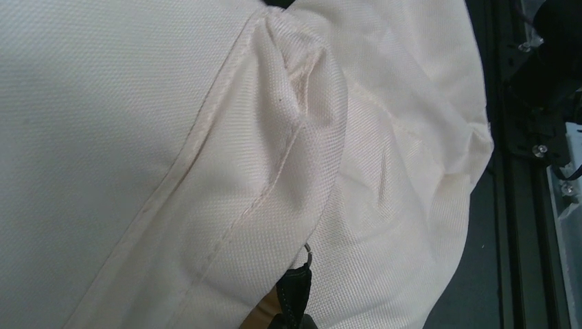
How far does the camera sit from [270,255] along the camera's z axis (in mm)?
95

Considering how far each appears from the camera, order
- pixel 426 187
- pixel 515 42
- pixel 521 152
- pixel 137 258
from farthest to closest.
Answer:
pixel 515 42 → pixel 521 152 → pixel 426 187 → pixel 137 258

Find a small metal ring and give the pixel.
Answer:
(309, 259)

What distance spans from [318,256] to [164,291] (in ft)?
0.185

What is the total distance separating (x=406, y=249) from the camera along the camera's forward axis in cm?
13.3

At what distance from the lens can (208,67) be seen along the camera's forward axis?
0.098m

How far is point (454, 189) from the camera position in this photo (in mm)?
190

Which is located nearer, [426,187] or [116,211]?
[116,211]

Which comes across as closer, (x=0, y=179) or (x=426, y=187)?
(x=0, y=179)

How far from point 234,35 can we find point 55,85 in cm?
5.4

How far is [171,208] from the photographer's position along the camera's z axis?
97 mm

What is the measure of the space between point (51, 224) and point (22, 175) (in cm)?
1.6

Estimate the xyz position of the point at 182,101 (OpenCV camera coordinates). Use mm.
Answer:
(-35, -21, 95)

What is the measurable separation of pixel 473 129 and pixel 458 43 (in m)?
0.063

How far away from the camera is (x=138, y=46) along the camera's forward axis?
0.088 meters

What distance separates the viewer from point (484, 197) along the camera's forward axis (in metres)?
0.324

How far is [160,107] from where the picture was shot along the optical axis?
9.2 cm

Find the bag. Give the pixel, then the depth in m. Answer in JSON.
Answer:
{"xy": [137, 137], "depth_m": 0.090}

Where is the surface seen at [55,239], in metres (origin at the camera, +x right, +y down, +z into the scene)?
(-0.071, 0.022, 0.088)
